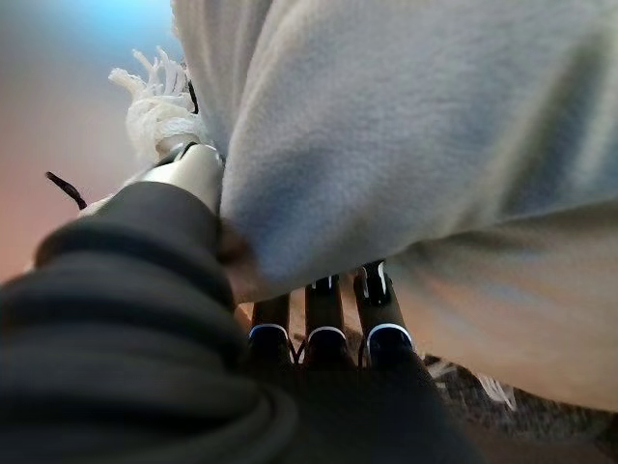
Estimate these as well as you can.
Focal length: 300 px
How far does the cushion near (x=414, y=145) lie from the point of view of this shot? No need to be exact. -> Roughly 7 cm from the viewpoint.
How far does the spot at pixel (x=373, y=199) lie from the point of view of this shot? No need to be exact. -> Roughly 7 cm from the viewpoint.
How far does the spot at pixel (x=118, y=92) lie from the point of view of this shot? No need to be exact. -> Roughly 56 cm from the viewpoint.
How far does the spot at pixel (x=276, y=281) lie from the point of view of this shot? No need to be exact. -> Roughly 9 cm from the viewpoint.
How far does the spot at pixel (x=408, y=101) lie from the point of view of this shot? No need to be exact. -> Roughly 7 cm from the viewpoint.
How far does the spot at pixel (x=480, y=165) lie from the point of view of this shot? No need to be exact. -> Roughly 7 cm from the viewpoint.
